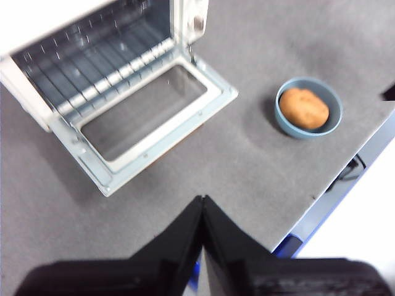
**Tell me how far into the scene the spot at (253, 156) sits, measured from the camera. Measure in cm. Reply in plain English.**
Approximately 52.0 cm.

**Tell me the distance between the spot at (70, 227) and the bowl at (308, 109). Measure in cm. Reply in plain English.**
Around 44.8 cm, point to point.

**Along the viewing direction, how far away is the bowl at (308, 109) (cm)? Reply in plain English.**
About 50.5 cm from the camera.

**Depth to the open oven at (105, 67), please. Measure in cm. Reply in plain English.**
The depth is 53.7 cm.

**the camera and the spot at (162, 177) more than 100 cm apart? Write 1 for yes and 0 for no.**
0

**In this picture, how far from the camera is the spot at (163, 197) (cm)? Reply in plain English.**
47.5 cm, roughly.

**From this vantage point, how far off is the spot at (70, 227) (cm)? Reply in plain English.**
The spot at (70, 227) sits about 44.4 cm away.

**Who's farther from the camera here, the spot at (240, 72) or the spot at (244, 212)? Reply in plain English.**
The spot at (240, 72) sits farther back.

